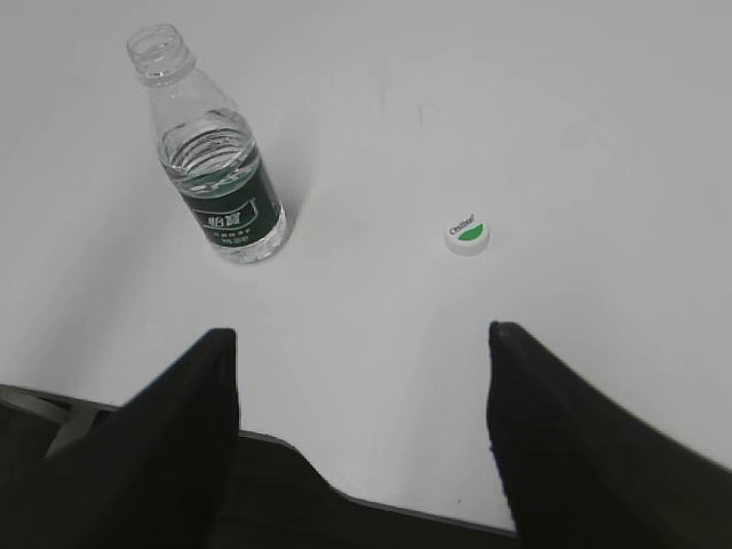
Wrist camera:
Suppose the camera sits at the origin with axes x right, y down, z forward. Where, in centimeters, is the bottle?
(-9.3, -5.6, 32.9)
